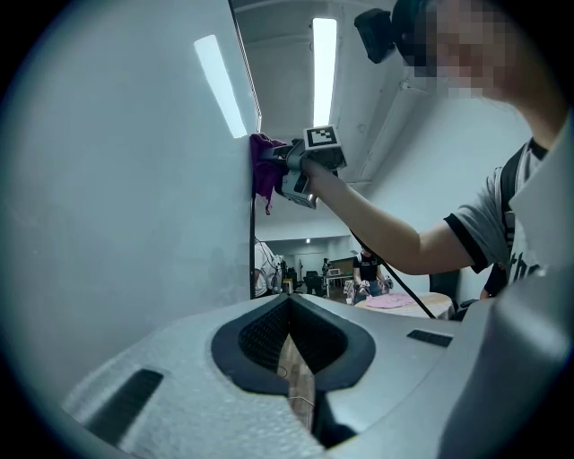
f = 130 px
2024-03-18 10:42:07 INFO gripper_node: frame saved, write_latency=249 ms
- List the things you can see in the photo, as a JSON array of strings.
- ["person with a blurred face", "hand-held gripper with a square marker", "purple cloth", "large pale panel", "ceiling lights", "table with a pinkish covering", "people in the background", "black and grey gripper parts in the foreground"]
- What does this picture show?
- A wide-angle view from a gripper shows a person with a blurred face holding a device with a square marker on it and pressing a purple cloth against a large, smooth pale panel in a bright room.
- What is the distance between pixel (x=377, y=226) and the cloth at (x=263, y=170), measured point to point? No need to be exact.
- 27 cm
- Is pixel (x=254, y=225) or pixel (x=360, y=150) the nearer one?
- pixel (x=254, y=225)
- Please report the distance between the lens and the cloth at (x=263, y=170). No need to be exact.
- 29 cm
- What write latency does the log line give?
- 249 ms
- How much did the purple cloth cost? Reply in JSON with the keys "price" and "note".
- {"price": null, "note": "The photo can't show what the cloth cost."}
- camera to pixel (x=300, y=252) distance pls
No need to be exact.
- 468 cm
